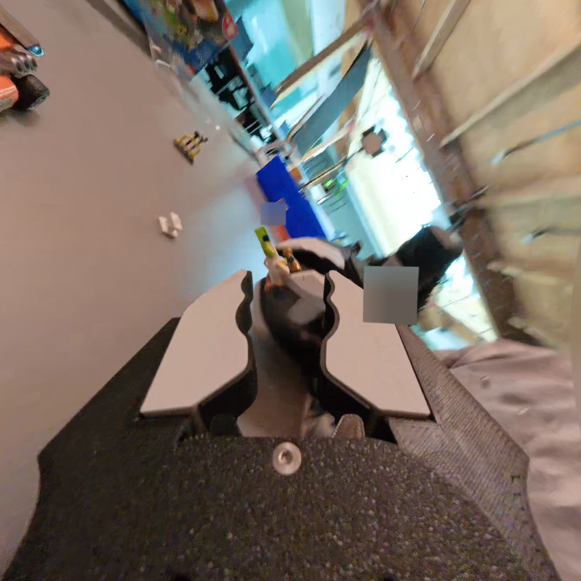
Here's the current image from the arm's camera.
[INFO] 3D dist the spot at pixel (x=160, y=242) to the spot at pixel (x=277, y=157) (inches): 26.7
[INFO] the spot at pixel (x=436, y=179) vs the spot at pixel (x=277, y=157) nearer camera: spot at pixel (x=277, y=157)
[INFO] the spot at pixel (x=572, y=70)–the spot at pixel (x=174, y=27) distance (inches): 147.9
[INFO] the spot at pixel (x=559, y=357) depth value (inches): 12.3
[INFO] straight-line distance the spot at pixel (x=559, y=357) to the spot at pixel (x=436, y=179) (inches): 213.3
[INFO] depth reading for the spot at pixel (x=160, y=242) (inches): 8.3
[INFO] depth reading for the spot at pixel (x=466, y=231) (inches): 183.0
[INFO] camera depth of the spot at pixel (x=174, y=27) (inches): 17.3
